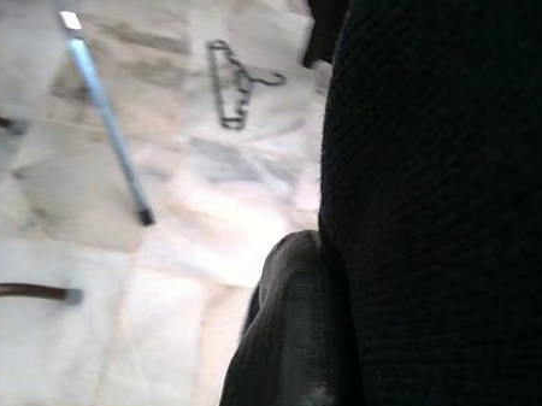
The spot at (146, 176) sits 40.5 in from the camera.
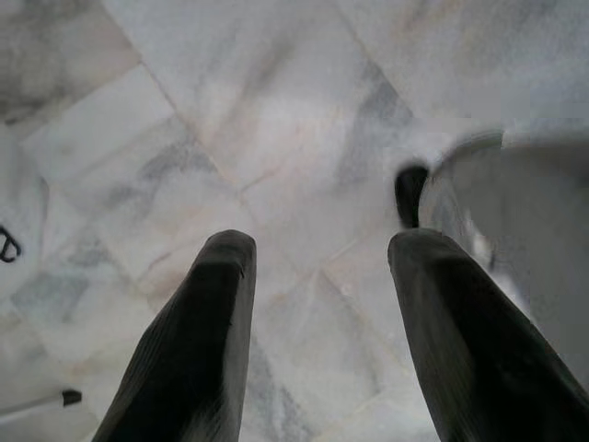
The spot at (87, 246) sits 28.1 in from the camera.
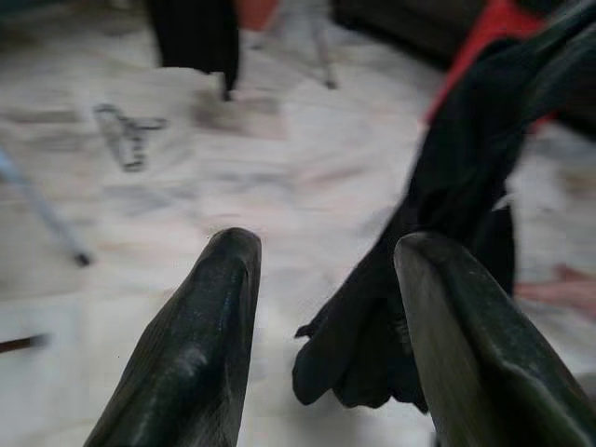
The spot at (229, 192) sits 41.1 in from the camera.
